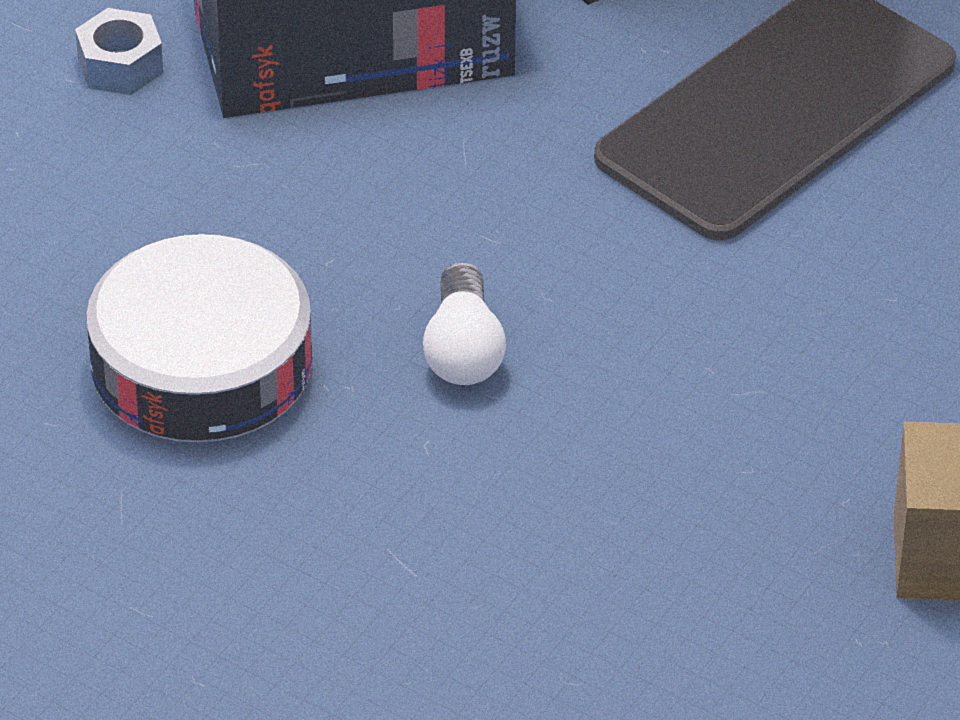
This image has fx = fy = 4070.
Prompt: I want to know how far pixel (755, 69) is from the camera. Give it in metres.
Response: around 1.68 m

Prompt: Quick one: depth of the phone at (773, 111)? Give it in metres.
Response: around 1.66 m

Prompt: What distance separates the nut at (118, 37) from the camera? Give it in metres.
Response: around 1.69 m

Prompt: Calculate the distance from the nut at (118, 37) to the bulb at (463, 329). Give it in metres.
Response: around 0.24 m

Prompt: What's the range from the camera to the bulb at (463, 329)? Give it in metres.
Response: around 1.54 m

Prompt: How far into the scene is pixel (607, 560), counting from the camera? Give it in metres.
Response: around 1.50 m

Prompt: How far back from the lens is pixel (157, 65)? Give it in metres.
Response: around 1.68 m

